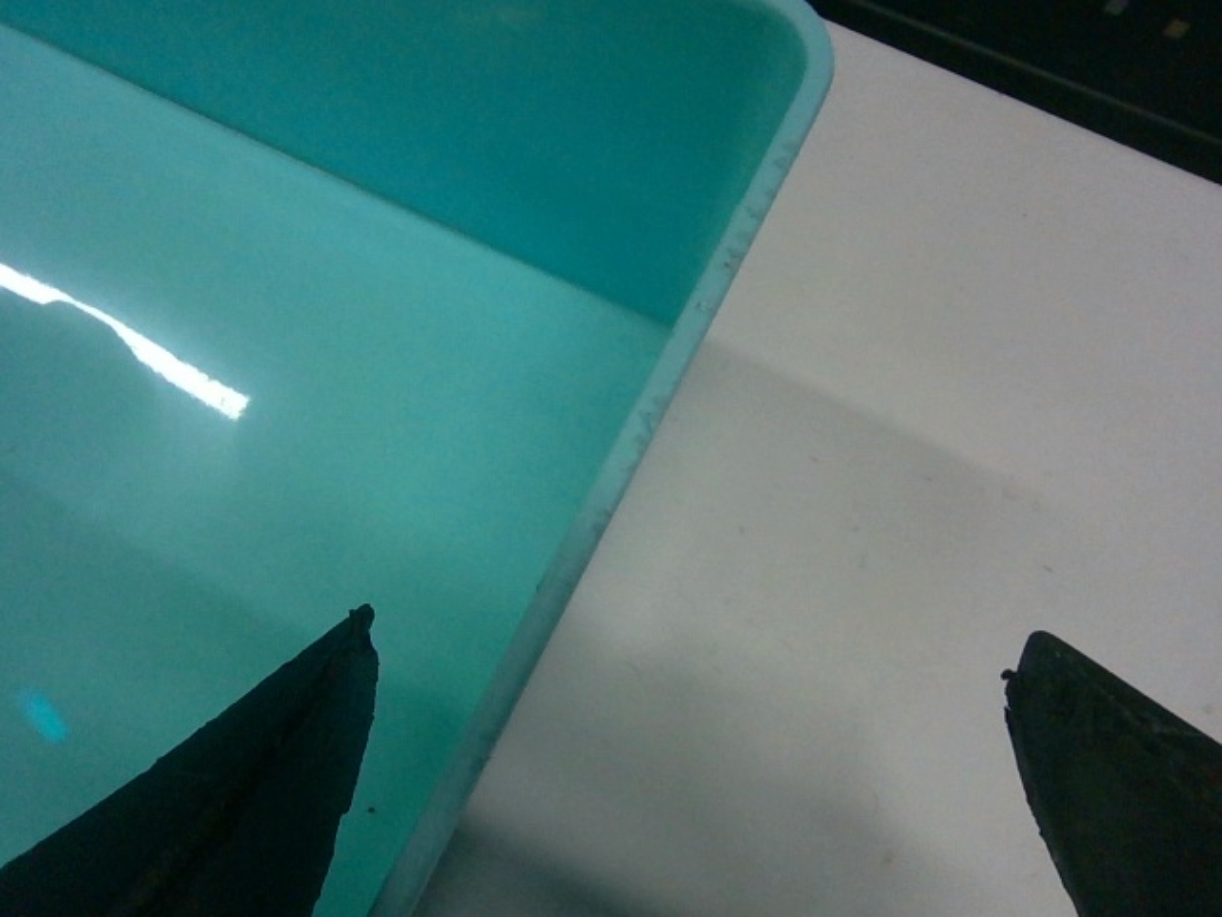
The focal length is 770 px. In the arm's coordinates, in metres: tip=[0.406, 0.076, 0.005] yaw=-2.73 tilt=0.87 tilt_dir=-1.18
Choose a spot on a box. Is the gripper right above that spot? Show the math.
Box: at (650, 423)
Spot straight below the gripper: (652, 689)
Gap right in the image ≈ -0.007 m
Gap up in the image ≈ 0.025 m
Image right, in the arm's axes = (cos(yaw), sin(yaw)) = (cos(-2.73), sin(-2.73)) = (-0.916, -0.400)
Image up, in the arm's axes = (-sin(yaw), cos(yaw)) = (0.400, -0.916)
Move = gap right × image right + gap up × image up = -0.007 × (-0.916, -0.400) + 0.025 × (0.400, -0.916) = (0.016, -0.020) m
Goal = tip + move = (0.406, 0.076) + (0.016, -0.020) = (0.422, 0.056) m
Distance to move = √(0.016² + (-0.020)²) = 0.026 m
Lined up (within 0.02 m)? 0.026 ≥ 0.02, so no
